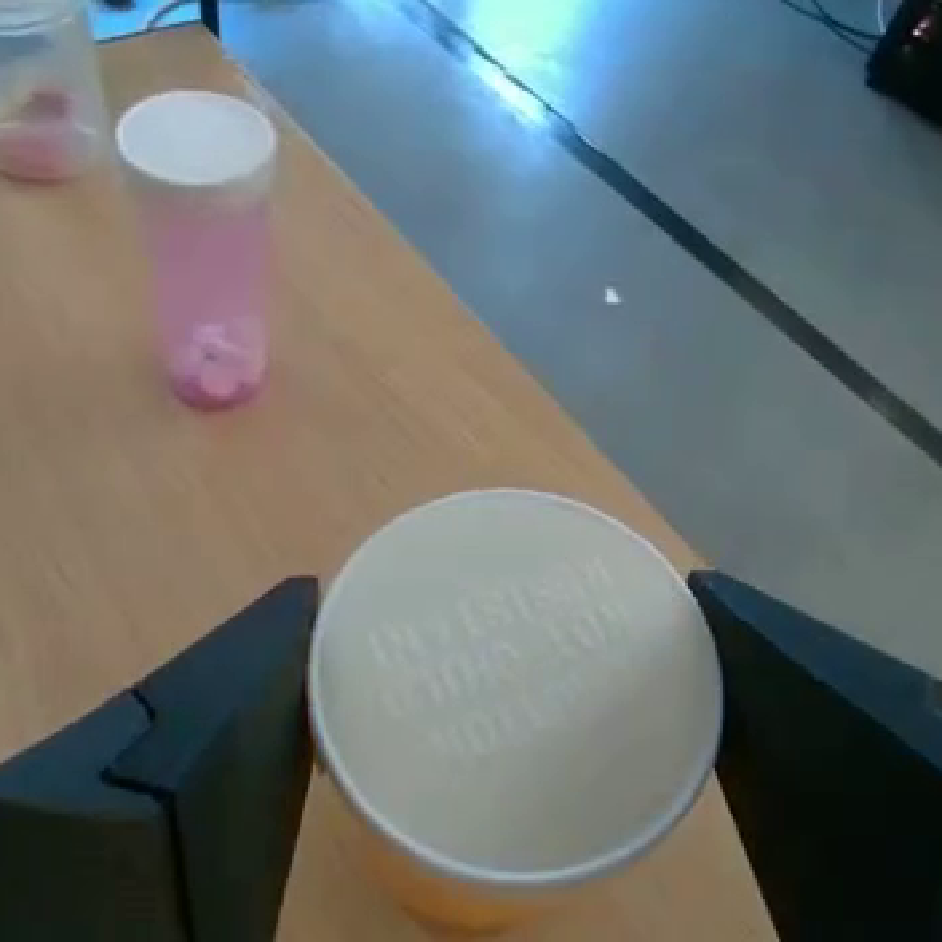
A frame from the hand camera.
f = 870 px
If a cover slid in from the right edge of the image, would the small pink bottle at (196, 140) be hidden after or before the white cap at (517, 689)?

After

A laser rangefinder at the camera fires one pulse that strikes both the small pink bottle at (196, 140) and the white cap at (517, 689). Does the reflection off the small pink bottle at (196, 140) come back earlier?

No

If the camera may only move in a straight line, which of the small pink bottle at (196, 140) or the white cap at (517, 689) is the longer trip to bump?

The small pink bottle

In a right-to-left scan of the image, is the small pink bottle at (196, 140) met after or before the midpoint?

After

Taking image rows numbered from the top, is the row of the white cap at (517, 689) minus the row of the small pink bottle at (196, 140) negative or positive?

Positive

